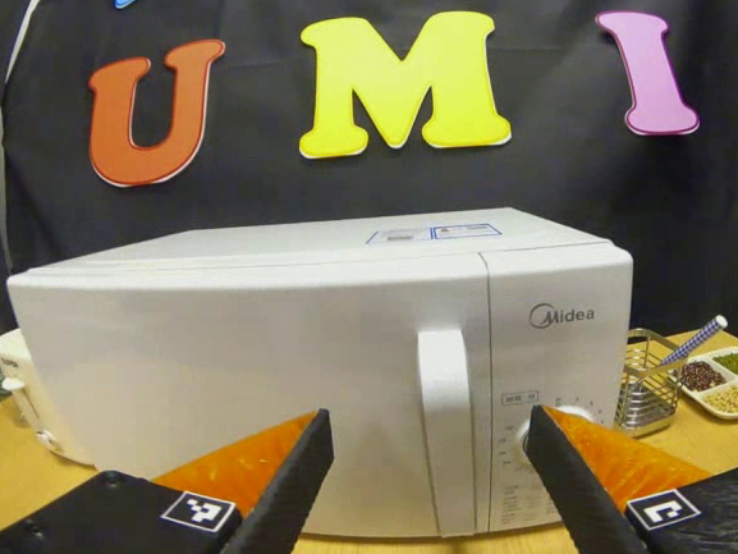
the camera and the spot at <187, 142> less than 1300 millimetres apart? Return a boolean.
true
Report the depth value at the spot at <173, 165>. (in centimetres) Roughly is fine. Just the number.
62
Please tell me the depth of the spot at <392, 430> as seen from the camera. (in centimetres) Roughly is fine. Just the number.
19
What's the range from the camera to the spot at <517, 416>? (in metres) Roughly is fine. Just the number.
0.18
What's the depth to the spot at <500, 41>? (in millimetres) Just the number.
558
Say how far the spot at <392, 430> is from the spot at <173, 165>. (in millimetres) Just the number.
626
